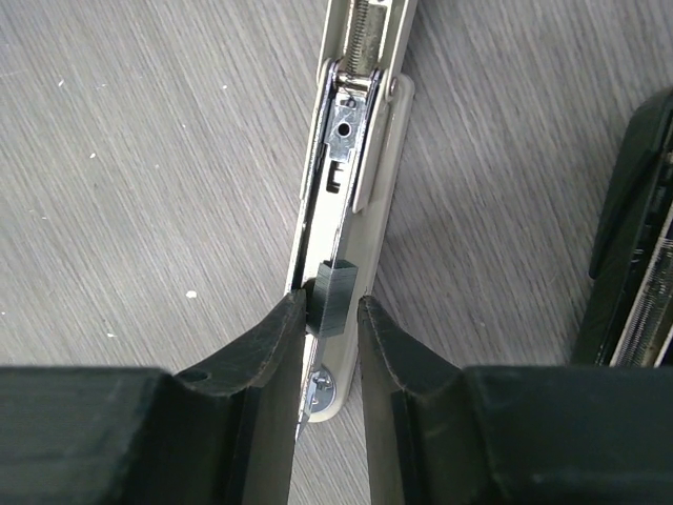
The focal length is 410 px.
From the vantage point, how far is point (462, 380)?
35mm

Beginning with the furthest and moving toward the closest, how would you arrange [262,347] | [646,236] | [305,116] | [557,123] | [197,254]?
[197,254] > [305,116] > [557,123] > [646,236] > [262,347]

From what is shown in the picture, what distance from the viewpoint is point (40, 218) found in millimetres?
214

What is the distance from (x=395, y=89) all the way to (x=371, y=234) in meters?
0.051

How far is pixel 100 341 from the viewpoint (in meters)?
0.225

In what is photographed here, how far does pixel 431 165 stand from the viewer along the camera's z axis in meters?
0.152

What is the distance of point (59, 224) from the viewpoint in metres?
0.211

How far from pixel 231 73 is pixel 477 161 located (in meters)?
0.102

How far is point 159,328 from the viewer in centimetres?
21.0

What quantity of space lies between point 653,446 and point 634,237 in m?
0.111

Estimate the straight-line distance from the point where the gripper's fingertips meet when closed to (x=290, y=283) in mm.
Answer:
17

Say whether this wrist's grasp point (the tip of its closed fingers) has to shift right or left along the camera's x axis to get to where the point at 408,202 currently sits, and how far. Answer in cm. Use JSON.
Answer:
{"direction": "right", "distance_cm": 3.0}

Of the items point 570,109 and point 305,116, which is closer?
point 570,109

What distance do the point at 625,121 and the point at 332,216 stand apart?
10.0cm

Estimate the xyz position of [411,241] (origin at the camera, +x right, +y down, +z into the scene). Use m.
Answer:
(0.029, -0.004, 0.161)

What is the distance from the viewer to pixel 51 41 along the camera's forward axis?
0.605ft

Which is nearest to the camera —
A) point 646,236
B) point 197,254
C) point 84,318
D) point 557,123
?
point 646,236

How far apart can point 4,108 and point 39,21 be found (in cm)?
4.8

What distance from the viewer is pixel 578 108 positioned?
0.440 feet

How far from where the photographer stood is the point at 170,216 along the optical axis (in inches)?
7.49

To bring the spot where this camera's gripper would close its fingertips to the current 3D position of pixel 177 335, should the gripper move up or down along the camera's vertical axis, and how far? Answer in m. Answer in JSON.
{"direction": "down", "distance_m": 0.024}

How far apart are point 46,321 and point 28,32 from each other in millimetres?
150

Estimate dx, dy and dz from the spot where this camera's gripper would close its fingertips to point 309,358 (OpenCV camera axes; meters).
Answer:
(-0.008, 0.022, 0.006)

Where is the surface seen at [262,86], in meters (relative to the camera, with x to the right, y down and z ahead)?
(-0.030, -0.065, 0.162)

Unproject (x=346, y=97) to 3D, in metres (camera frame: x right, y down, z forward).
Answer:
(0.003, -0.050, 0.133)

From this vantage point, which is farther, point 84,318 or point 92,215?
point 84,318

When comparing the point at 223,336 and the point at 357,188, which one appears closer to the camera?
the point at 357,188
